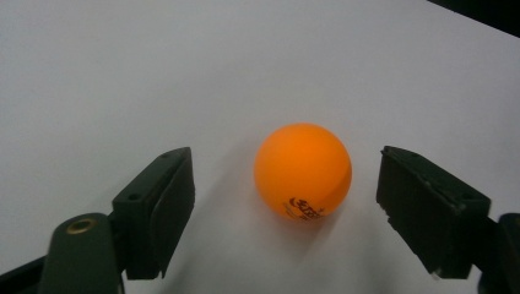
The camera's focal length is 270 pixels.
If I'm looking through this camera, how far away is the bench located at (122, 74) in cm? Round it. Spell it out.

Sixteen centimetres

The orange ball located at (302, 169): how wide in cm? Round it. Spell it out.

Four centimetres

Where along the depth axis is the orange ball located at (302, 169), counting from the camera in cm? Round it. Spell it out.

Nine centimetres

